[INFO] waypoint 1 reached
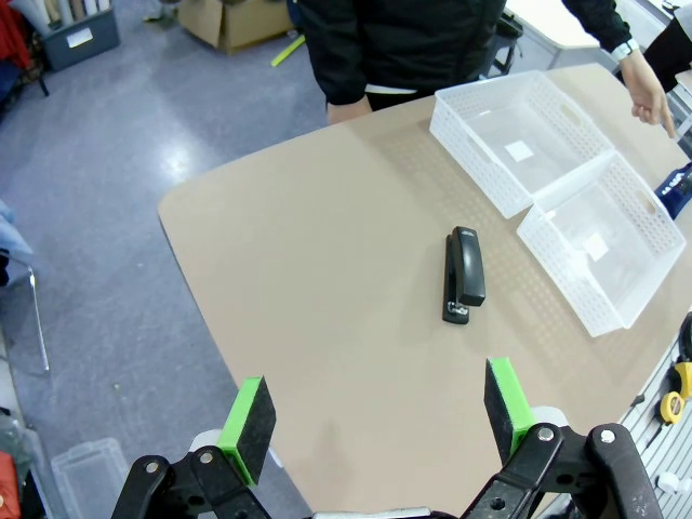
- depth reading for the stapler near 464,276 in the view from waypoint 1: 42.6 centimeters
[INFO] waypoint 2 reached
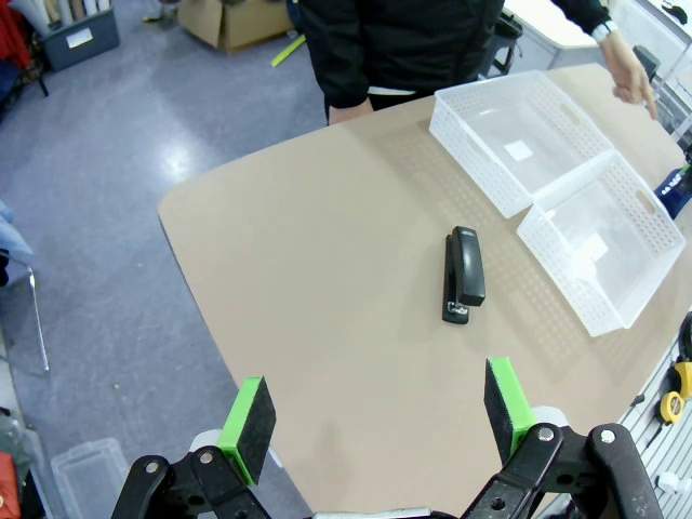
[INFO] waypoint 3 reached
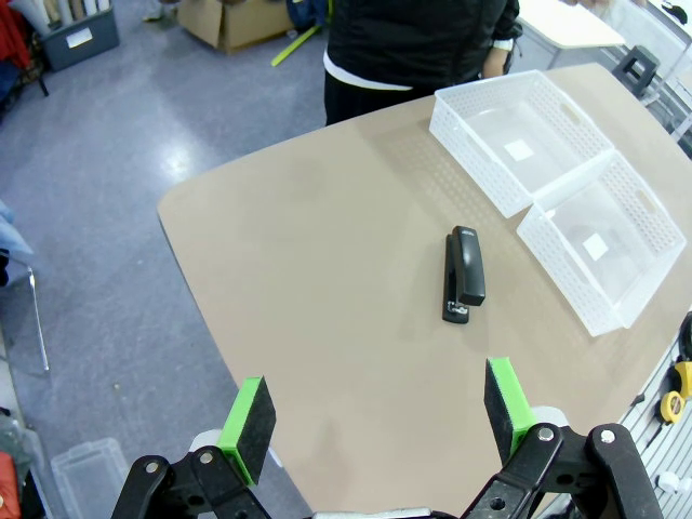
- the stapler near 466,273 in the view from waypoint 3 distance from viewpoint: 42.8 centimeters
